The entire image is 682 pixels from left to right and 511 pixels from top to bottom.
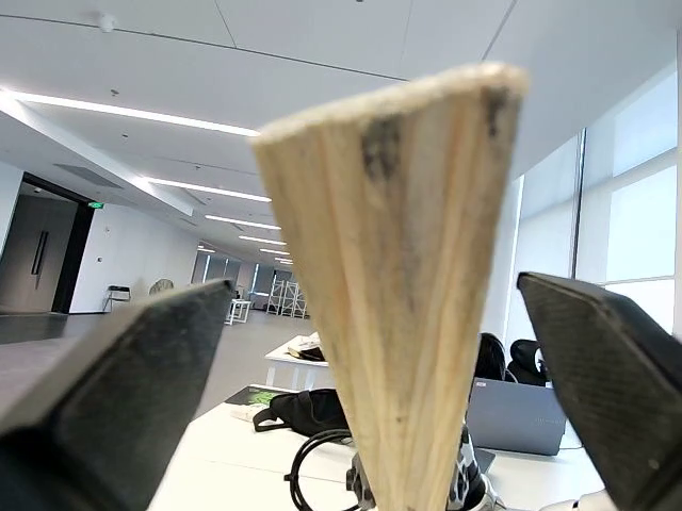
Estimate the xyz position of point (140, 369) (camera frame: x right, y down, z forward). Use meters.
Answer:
(-0.040, 0.018, 0.059)

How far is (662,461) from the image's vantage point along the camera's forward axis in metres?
0.045

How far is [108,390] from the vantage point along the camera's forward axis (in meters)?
0.053

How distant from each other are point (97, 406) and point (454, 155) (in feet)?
0.223

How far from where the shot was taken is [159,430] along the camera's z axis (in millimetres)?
65

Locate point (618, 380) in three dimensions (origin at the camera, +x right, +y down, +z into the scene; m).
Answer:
(0.043, 0.018, 0.054)

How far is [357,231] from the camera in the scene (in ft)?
0.163

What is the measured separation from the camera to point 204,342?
7.6cm

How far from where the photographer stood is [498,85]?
4.5 cm

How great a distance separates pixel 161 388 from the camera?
0.064 m

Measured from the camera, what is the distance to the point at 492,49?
1817 millimetres

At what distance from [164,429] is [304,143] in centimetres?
6.3

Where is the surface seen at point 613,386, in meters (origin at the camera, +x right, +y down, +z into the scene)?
(0.043, 0.020, 0.055)

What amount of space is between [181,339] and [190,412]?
0.061 feet

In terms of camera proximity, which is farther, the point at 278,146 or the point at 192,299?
the point at 192,299

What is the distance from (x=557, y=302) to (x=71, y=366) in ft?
0.310

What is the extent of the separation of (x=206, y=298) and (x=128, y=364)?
0.079 ft

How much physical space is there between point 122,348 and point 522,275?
0.306ft

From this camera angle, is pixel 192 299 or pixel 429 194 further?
pixel 192 299

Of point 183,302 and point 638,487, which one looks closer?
point 638,487

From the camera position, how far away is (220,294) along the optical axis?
85 mm
